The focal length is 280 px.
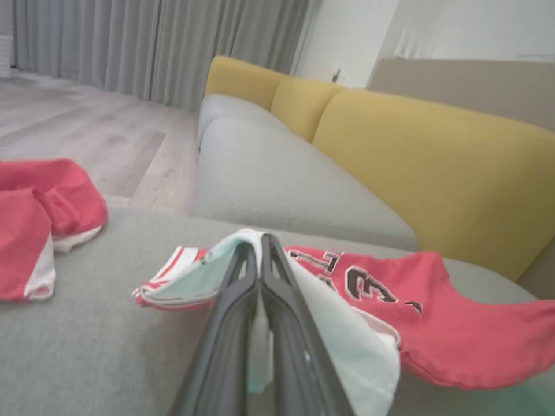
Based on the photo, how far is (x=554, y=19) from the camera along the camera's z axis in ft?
3.801

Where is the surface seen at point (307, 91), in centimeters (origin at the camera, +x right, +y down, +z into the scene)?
(19.6, -78.0, 192.9)

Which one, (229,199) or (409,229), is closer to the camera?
(229,199)

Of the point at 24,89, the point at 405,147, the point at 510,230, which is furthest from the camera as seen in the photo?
the point at 24,89

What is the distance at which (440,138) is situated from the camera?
0.846 m

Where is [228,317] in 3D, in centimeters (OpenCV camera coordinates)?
(-1.3, 2.8, 7.0)

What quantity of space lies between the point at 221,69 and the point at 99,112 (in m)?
1.119

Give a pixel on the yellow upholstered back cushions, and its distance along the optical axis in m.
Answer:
[436, 155], 0.844 m

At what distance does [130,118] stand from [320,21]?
206.9 centimetres

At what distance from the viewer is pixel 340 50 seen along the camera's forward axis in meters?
2.334

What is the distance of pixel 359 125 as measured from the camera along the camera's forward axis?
126.0 centimetres

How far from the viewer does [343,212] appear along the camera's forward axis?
713 millimetres

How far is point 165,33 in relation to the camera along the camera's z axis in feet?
10.148

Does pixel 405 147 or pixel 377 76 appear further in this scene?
pixel 377 76

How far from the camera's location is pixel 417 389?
0.250m

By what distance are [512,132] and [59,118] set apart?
7.635 feet

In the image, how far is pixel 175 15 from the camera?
3.044m

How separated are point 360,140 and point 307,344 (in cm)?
125.0
